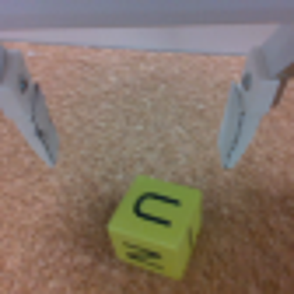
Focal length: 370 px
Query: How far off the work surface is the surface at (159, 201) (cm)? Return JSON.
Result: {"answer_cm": 3.4}
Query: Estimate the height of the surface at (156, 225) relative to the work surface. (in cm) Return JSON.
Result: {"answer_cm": 3.5}
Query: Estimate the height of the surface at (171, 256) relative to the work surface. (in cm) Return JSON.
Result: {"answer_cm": 2.6}
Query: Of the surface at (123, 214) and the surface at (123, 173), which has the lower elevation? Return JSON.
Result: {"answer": "surface at (123, 173)"}
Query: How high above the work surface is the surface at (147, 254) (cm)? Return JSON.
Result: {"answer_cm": 2.0}
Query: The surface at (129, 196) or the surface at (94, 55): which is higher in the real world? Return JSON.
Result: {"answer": "surface at (129, 196)"}
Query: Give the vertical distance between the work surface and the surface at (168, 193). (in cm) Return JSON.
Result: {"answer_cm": 3.4}
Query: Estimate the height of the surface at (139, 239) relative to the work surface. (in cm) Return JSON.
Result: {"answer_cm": 3.3}
